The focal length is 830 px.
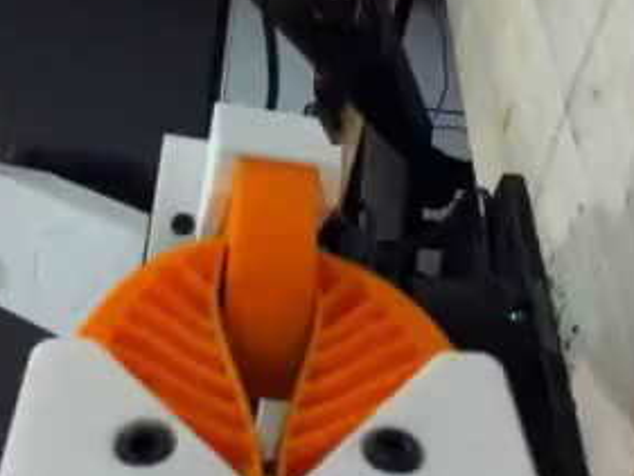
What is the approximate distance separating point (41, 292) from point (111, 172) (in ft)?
0.230

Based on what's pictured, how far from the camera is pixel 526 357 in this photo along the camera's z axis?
427 mm

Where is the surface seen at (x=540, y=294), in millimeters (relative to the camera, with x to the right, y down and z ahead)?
(114, 29, 439)

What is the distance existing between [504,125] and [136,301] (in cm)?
40.7

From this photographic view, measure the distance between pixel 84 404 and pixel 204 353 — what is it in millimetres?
29

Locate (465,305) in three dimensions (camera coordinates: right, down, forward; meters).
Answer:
(0.076, 0.035, 0.436)

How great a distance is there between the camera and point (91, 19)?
325.5 centimetres

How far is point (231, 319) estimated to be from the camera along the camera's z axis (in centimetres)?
17.6

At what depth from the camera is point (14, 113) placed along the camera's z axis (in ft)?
9.593

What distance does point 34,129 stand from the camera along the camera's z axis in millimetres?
2889

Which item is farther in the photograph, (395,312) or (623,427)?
(623,427)

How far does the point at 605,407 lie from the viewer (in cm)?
37.2

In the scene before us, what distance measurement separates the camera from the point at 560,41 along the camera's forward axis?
0.460m

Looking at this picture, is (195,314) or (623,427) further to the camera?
(623,427)

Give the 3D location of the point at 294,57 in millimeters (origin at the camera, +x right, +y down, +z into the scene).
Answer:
(-94, -729, 3308)

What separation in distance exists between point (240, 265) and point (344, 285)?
23 mm

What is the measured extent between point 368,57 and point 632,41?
382 mm

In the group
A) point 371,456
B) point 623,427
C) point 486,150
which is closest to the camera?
point 371,456

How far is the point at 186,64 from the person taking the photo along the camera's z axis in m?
3.187

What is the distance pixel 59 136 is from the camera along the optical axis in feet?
9.489

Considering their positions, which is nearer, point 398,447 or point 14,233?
point 398,447

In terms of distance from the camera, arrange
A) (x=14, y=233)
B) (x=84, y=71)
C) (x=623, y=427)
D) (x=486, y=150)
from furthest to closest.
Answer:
(x=84, y=71) > (x=486, y=150) > (x=623, y=427) > (x=14, y=233)

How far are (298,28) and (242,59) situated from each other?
2.580m
